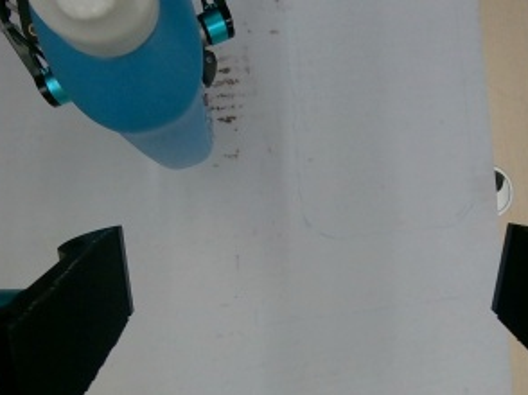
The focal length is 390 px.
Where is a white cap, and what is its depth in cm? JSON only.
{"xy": [106, 27], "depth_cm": 10.5}
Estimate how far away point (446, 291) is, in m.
0.376
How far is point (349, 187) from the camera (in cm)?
36.9
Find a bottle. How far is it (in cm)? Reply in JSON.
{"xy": [123, 45], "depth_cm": 11.4}
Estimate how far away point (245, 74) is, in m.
0.360
